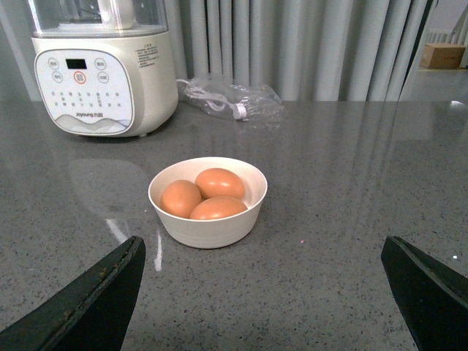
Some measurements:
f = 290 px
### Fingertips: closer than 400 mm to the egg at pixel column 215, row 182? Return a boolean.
True

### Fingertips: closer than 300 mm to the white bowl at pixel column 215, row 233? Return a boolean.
True

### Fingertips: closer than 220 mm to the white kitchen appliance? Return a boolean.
False

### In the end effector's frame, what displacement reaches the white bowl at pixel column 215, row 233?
Left 25 mm, down 100 mm, forward 123 mm

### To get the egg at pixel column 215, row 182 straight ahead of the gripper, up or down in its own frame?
Down

